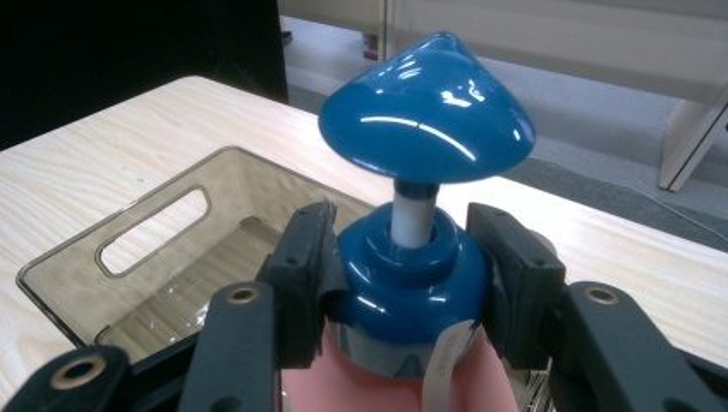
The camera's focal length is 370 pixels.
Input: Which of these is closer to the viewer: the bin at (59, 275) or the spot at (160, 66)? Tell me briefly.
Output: The bin at (59, 275), I think.
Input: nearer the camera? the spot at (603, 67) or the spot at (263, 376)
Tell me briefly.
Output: The spot at (263, 376) is in front.
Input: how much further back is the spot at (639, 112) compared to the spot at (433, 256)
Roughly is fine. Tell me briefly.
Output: Depth difference is 1.8 metres.
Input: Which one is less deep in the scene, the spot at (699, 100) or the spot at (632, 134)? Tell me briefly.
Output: That's the spot at (699, 100).
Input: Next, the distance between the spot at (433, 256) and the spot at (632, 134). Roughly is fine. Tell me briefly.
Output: Around 2.1 metres.
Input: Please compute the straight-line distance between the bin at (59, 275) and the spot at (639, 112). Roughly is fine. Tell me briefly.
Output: 2.4 metres or so.
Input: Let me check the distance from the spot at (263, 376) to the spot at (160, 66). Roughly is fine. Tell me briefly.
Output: They're about 1.4 metres apart.
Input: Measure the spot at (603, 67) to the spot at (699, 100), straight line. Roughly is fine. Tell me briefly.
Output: 0.3 metres or so.
